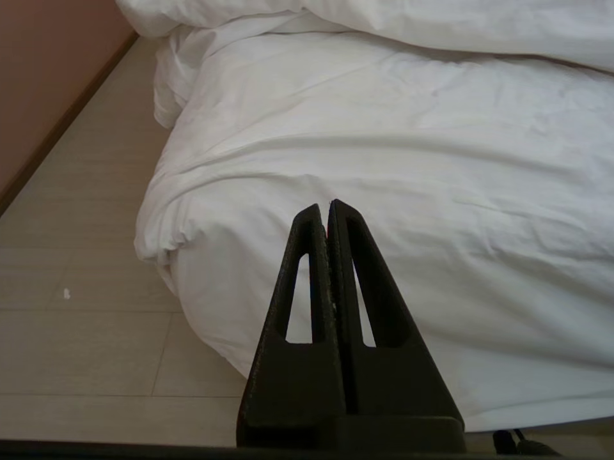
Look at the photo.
1. Tell me the distance from the viewpoint to the surface at (20, 31). In millimeters, please. No need to be exact. Just the number.
1217
2. The bed at (453, 211) and the surface at (590, 338): distance, in millimeters? No need to be exact. Just the number.
209
3. what's the real distance the surface at (154, 318) to the surface at (120, 287)
In millimeters, please. No need to be exact. Just the number.
133
4. Which has the lower depth value, the bed at (453, 211) or the surface at (470, 400)?
bed at (453, 211)
